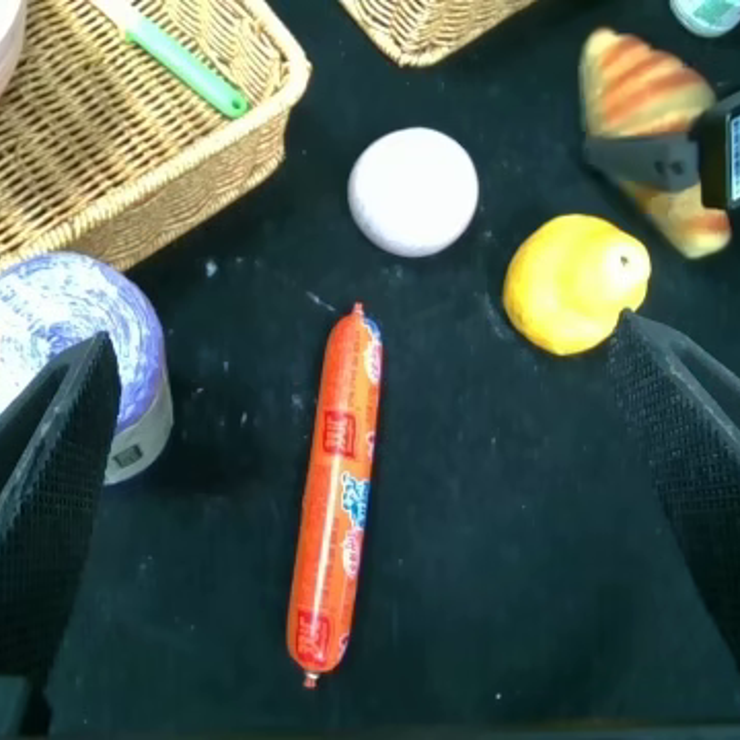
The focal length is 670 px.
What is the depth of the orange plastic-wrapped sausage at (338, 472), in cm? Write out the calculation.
Physical size ≈ 17.6 cm
Edge pixels: (310, 687), (361, 308)
Size in pixels = √((361 − 310)² + (687 − 308)²) = 382 px
Distance from the camera = focal length × physical size ÷ size in pixels = 670 × 17.6 ÷ 382 = 30.9 cm
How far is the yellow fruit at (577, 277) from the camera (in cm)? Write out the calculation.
Physical size ≈ 7.1 cm
Edge pixels: (522, 333), (622, 233)
Size in pixels = √((622 − 522)² + (333 − 233)²) = 141 px
Distance from the camera = focal length × physical size ÷ size in pixels = 670 × 7.1 ÷ 141 = 33.7 cm
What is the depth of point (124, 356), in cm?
20.6
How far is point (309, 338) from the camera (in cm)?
34.5
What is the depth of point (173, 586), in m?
0.300
